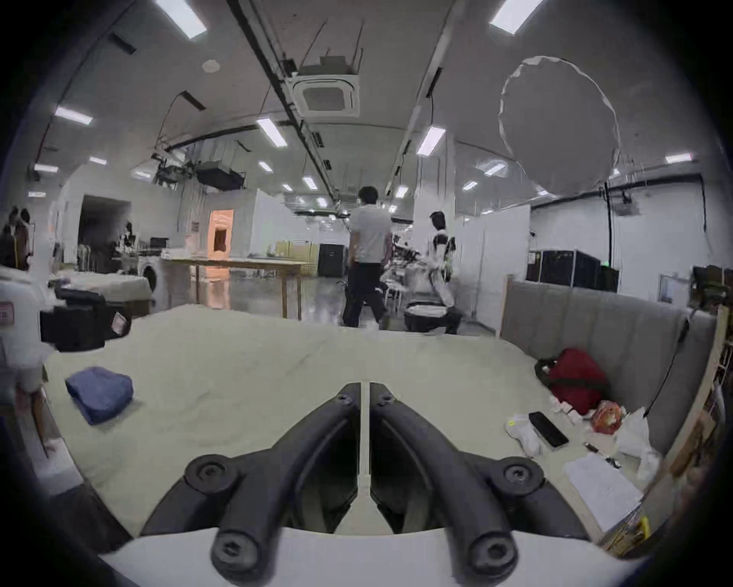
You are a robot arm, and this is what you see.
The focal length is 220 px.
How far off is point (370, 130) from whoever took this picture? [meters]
Around 5.349 m.
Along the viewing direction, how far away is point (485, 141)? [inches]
I'd estimate 188.6 in.
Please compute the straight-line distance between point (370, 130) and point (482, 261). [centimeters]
It's about 523.5 cm.
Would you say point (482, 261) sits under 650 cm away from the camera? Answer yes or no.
yes
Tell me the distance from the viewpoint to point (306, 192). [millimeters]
Its depth is about 7643 mm.
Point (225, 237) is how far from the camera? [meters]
Close to 6.240 m.
